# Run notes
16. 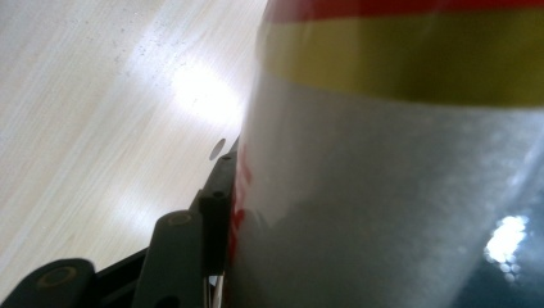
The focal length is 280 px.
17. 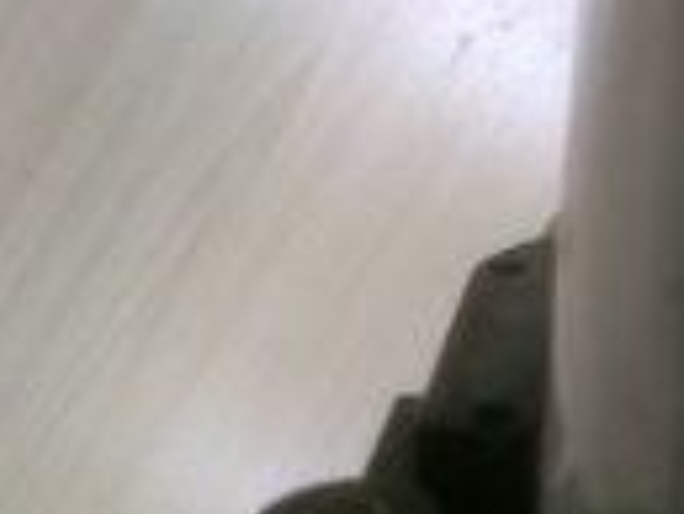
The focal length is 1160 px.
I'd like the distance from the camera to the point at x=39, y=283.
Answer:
281 millimeters
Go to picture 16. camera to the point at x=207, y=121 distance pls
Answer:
387 millimeters
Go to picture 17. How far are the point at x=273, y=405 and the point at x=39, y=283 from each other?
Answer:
137 millimeters
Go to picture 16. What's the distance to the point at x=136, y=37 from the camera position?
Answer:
198 millimeters
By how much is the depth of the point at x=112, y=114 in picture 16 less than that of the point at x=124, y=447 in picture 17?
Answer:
125 millimeters
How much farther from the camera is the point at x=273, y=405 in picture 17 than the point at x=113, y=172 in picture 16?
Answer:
130 millimeters
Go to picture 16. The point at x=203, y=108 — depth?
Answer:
356 millimeters
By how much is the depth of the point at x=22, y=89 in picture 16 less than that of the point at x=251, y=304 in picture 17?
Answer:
202 millimeters
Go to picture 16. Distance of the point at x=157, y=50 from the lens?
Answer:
223 millimeters
